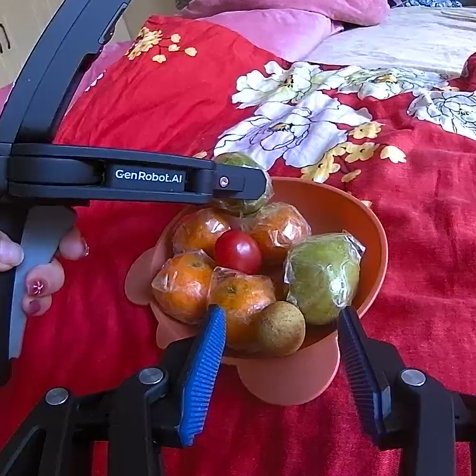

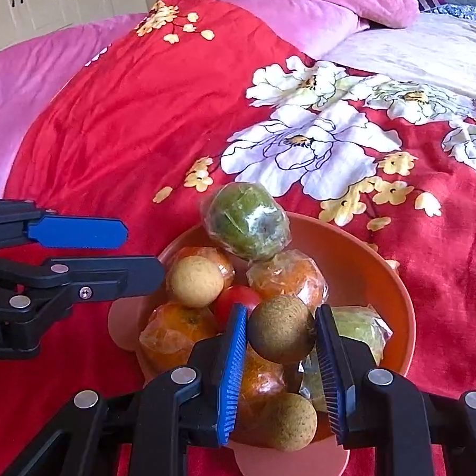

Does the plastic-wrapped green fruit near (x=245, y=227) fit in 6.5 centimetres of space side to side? yes
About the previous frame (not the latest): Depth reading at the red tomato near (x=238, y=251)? 17.5 centimetres
